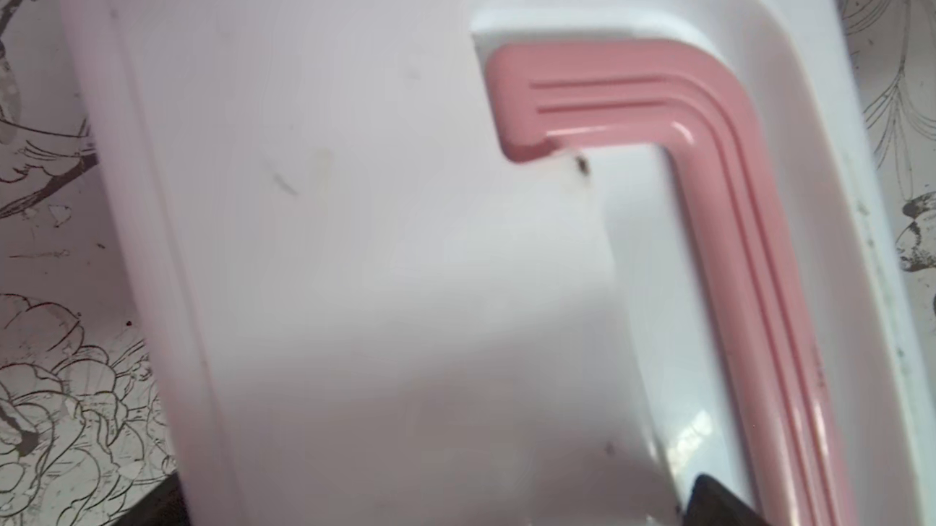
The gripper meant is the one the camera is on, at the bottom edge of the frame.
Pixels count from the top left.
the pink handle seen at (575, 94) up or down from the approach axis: up
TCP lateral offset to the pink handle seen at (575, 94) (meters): right: 0.024
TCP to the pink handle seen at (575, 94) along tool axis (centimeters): 2.8
